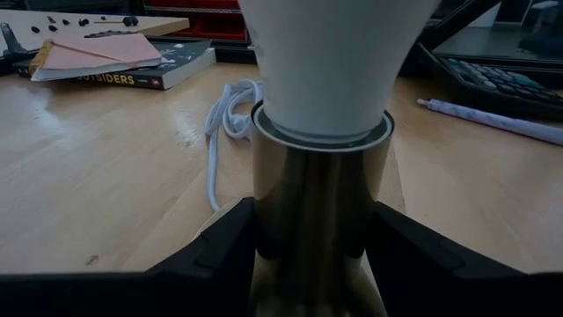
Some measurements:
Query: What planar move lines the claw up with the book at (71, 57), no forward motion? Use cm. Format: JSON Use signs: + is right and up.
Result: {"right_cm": -26.0, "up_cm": 5.6}
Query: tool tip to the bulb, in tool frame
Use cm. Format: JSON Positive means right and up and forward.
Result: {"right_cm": 0.0, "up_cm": 5.8, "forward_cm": -3.5}
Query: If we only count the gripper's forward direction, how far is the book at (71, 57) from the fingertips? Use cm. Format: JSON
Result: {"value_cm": 25.5}
